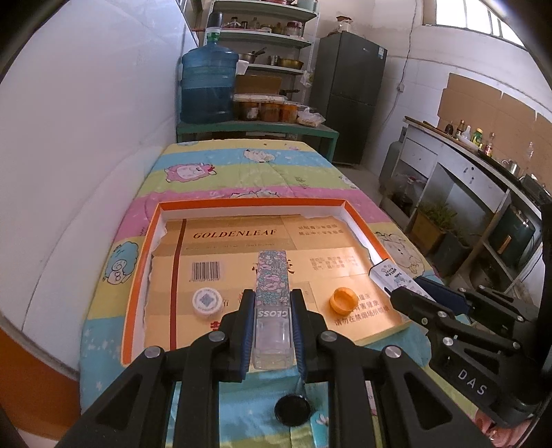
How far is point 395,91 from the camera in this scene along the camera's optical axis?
4.944 feet

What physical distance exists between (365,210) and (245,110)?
81.5 cm

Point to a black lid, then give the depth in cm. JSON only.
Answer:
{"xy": [293, 410], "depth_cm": 12.6}

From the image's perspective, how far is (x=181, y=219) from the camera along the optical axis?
0.968ft

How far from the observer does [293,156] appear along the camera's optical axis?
1.908ft

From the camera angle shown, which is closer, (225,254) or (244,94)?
(225,254)

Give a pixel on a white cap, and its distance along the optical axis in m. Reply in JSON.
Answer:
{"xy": [206, 302], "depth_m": 0.186}

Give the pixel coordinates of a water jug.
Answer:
(206, 85)

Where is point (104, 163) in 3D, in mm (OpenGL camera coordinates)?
(-253, 115, -226)

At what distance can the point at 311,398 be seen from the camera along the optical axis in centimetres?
13.6

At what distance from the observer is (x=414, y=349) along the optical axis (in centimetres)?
17.9

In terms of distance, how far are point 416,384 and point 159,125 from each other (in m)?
0.729

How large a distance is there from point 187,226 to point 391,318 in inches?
11.64

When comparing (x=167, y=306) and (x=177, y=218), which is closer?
(x=167, y=306)

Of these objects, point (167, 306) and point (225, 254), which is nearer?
point (167, 306)

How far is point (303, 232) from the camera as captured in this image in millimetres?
306

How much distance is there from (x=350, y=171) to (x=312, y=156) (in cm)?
165.6

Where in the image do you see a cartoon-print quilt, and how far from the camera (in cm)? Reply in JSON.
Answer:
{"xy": [241, 172], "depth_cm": 44.7}

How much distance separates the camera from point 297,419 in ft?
0.396

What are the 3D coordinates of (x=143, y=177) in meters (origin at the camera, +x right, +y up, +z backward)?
(-0.300, 0.146, -0.407)

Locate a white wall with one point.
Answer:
(86, 138)

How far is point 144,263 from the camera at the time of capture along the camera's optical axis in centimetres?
20.0

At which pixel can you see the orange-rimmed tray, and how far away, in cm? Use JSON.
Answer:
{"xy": [141, 262], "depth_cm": 19.5}
